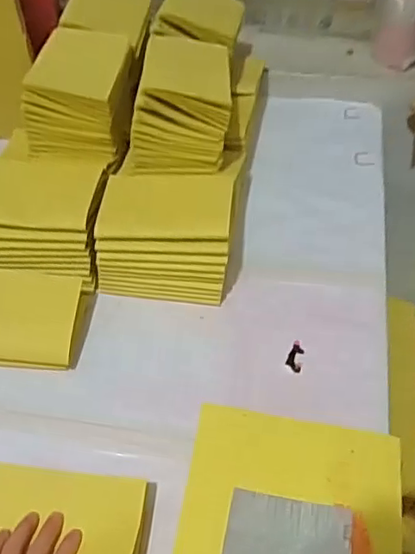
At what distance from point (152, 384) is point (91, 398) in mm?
78

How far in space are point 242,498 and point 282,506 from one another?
0.100 ft

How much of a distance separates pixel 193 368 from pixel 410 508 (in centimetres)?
70.7

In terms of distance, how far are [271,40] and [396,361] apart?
2.249 ft

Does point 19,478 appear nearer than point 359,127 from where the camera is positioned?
Yes

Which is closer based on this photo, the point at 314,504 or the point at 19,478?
the point at 314,504

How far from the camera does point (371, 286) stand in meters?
0.783

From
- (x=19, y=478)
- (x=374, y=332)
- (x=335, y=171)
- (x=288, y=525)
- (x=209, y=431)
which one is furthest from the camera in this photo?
(x=335, y=171)

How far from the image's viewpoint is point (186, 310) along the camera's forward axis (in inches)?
29.53

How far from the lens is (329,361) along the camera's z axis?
2.303ft

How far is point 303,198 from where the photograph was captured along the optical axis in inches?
35.79

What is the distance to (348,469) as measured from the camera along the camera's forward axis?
16.64 inches

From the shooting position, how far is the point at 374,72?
1080 millimetres

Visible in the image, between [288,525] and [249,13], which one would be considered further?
[249,13]

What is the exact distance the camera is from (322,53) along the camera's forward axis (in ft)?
3.597

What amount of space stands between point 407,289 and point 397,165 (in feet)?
1.435

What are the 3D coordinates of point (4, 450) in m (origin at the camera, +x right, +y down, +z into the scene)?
(-0.238, 0.203, 0.629)

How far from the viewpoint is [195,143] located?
759 millimetres

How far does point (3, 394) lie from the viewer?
65.0cm

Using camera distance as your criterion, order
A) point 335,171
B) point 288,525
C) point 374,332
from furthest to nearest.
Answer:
point 335,171 → point 374,332 → point 288,525

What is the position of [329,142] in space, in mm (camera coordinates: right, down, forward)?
(190, -205, 962)

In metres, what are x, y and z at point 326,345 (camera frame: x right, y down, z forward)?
(0.148, 0.088, 0.719)

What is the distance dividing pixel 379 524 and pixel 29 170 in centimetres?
60.3
